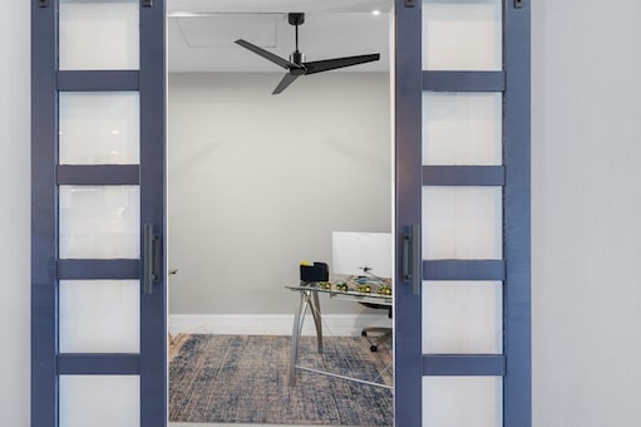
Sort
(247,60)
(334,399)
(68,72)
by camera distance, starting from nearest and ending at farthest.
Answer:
(68,72) → (334,399) → (247,60)

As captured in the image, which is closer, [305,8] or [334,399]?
[305,8]

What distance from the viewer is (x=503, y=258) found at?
1858 millimetres

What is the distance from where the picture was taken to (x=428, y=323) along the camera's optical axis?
6.10 ft

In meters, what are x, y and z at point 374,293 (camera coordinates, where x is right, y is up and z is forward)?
(0.39, -0.59, 3.11)

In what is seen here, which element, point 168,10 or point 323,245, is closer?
point 168,10

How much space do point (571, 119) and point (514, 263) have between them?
702 mm

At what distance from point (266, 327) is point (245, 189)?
152 centimetres

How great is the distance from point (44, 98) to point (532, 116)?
212 cm

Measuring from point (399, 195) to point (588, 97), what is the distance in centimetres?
97

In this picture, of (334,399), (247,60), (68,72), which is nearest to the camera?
(68,72)

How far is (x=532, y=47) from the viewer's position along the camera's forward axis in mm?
1955

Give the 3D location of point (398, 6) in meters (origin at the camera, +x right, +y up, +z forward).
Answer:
(0.33, 0.87, 1.82)

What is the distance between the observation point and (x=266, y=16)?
10.9 ft

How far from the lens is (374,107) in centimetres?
468

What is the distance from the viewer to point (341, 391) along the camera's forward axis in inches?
117

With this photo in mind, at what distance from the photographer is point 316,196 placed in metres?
4.65

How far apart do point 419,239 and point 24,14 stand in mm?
1994

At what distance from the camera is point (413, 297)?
1.80 m

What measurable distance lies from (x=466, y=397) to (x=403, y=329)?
1.40ft

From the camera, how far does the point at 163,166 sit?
1769 millimetres

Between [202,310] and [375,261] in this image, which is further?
[202,310]

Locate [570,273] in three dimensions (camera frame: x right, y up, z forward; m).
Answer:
(1.12, -0.27, 1.95)
